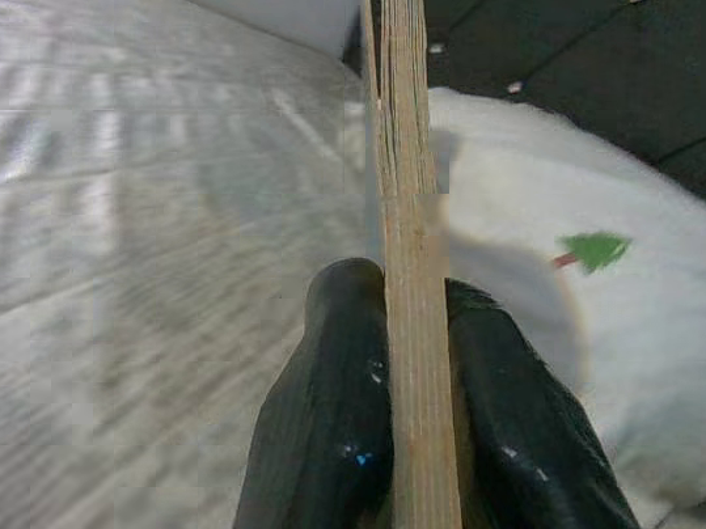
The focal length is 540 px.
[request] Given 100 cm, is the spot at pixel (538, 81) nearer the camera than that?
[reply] Yes.
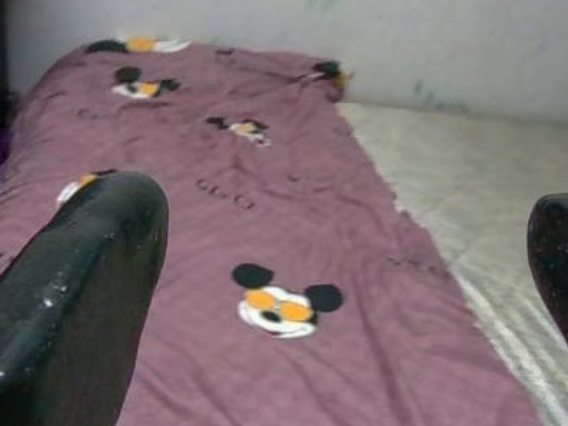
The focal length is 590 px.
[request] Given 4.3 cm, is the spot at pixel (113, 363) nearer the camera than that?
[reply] No.
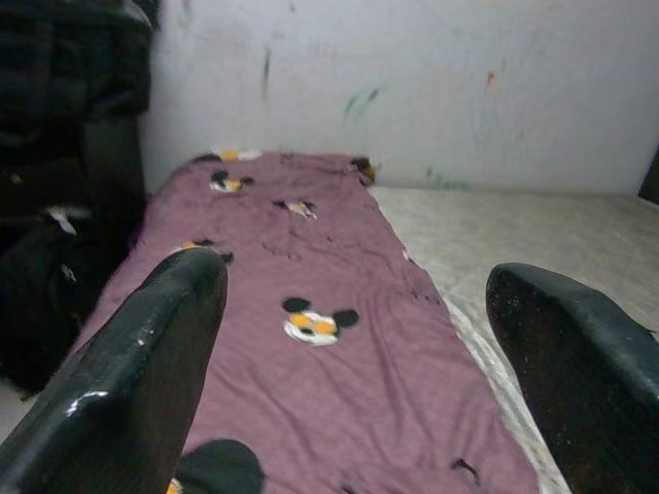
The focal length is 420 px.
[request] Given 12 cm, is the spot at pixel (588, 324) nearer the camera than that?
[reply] Yes.
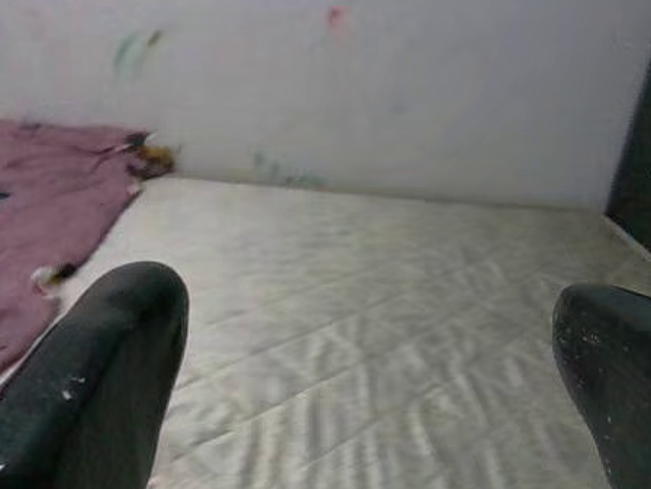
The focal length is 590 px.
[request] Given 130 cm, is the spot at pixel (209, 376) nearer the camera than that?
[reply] Yes.
